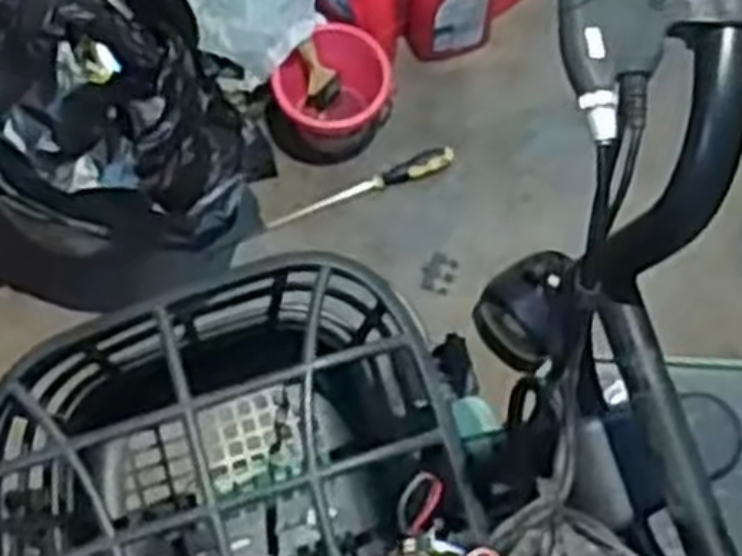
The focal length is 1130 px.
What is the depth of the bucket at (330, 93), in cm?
153.1
